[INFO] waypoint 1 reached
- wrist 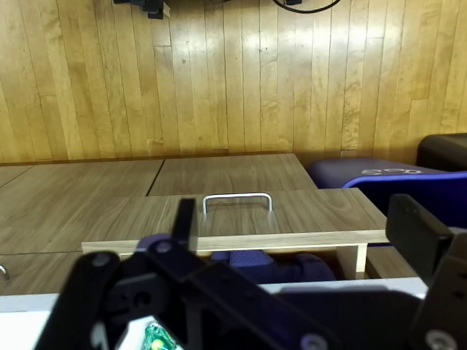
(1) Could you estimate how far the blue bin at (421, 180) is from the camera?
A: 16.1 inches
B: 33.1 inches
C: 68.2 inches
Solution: B
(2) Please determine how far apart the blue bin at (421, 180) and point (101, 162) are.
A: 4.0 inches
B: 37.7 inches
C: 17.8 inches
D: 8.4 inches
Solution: B
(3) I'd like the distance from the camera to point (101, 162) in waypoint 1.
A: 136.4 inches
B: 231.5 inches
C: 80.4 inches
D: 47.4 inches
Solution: D
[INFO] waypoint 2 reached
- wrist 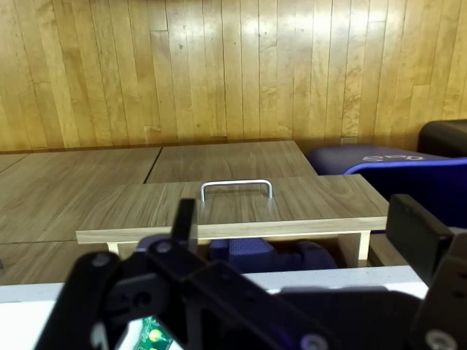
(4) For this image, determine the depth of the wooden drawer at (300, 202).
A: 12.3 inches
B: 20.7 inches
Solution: B
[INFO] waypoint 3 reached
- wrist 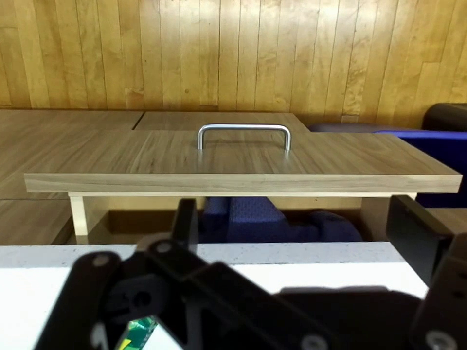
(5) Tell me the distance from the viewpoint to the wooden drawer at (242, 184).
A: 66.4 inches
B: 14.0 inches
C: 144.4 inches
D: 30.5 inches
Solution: B
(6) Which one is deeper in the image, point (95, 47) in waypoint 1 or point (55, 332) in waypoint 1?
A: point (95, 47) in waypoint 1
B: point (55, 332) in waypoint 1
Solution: A
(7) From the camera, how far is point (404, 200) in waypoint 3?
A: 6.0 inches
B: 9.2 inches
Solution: A
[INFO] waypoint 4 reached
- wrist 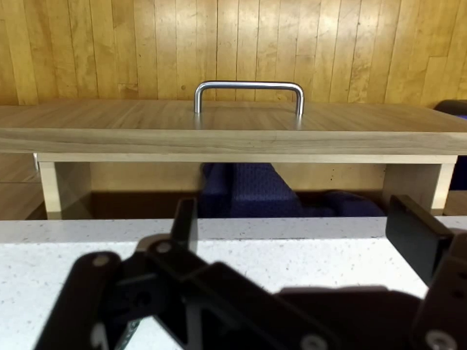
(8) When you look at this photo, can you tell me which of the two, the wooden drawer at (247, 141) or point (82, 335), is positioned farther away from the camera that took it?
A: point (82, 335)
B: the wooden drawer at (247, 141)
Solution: B
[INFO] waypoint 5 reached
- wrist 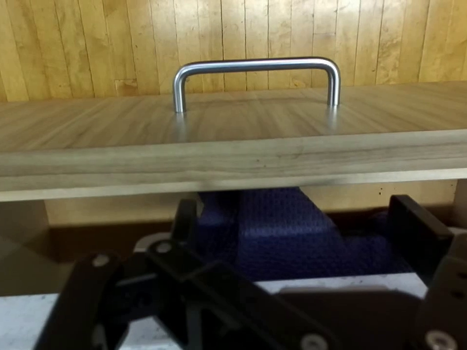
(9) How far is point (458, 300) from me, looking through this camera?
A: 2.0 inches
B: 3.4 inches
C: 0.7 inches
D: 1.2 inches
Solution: B
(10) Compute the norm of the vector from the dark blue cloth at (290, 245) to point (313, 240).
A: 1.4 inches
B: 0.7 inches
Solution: B
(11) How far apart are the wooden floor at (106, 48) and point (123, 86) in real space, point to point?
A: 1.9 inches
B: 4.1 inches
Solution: B
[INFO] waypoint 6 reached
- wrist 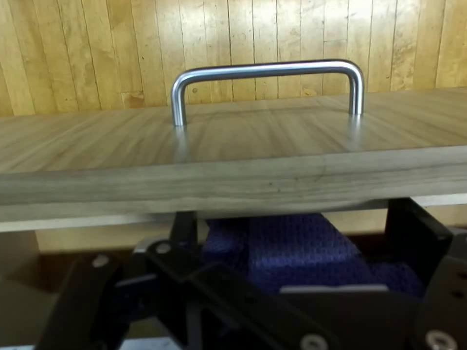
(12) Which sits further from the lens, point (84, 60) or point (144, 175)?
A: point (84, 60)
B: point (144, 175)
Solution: A
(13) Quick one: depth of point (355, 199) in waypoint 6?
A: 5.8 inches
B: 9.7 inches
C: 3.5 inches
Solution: A
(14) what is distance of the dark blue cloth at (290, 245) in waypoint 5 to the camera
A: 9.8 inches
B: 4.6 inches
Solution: A
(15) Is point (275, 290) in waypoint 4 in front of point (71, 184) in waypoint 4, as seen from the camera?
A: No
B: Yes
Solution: B
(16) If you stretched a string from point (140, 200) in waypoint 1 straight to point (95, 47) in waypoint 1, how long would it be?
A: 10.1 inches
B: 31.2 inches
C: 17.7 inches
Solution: B
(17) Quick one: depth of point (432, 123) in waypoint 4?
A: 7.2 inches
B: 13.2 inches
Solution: B
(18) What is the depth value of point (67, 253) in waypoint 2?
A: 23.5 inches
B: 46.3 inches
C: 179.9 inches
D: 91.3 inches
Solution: A
